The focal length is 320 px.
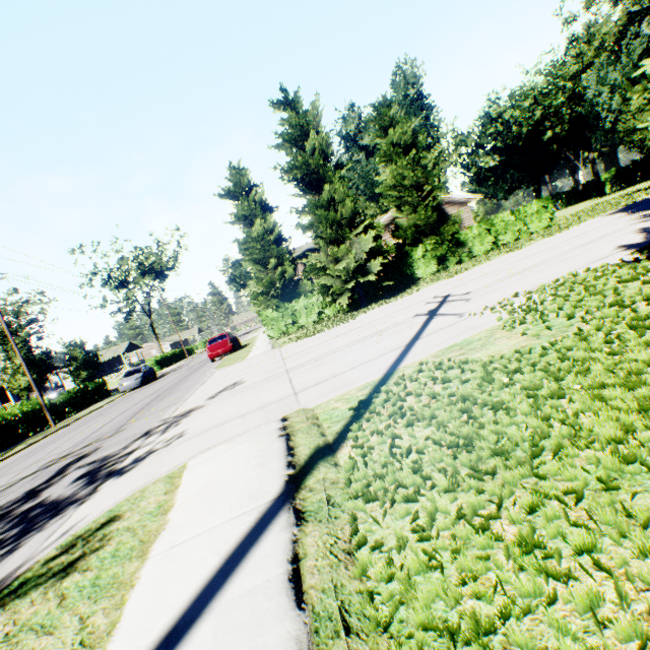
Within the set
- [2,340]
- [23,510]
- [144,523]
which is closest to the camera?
[144,523]

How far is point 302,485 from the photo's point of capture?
108 inches

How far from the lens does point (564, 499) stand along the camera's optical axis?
5.81 feet

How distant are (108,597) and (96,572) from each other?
1.65ft

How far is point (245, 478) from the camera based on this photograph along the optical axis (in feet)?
10.7

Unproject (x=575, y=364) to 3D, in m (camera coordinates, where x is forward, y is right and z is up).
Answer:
(3.13, 2.41, -0.38)

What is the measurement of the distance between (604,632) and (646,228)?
11.5 meters

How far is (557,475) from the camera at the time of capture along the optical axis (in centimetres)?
196

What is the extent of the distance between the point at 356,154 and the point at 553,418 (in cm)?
8096

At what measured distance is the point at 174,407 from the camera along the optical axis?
9.74 m

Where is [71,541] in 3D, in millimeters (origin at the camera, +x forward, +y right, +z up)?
(3391, -2644, -2262)

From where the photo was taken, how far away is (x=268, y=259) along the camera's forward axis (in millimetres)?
22562

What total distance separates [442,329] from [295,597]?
564 centimetres

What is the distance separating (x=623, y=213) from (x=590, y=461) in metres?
18.0

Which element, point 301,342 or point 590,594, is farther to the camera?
point 301,342

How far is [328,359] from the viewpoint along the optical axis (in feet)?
26.6

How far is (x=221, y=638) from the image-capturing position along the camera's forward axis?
1.66 metres

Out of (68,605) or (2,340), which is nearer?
(68,605)

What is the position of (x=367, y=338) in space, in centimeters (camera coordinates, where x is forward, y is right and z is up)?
(880, 114, -37)

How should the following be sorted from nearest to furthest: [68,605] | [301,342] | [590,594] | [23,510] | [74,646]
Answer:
[590,594]
[74,646]
[68,605]
[23,510]
[301,342]

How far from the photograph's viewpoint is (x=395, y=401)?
150 inches

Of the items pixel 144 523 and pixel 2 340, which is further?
pixel 2 340

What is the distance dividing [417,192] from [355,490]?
23.8 metres
